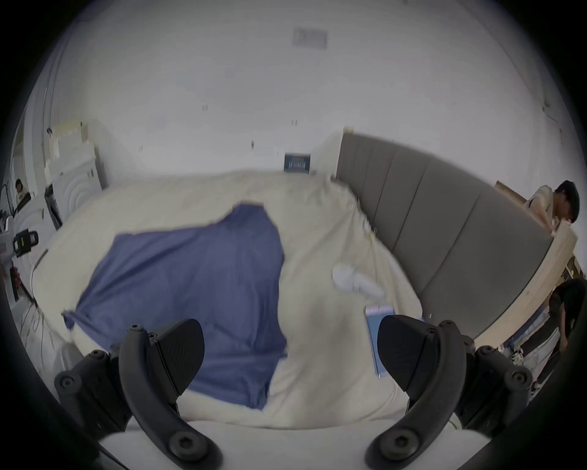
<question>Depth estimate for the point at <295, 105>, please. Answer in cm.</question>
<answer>91.4 centimeters</answer>
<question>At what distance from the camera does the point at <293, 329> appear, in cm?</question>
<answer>29.9 centimeters</answer>
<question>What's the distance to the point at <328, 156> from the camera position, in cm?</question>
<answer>112.6 centimeters</answer>
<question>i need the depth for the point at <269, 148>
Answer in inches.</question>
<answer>42.4 inches</answer>
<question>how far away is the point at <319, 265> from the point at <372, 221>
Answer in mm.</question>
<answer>300 millimeters</answer>
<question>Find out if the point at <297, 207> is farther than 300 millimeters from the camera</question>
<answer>yes</answer>
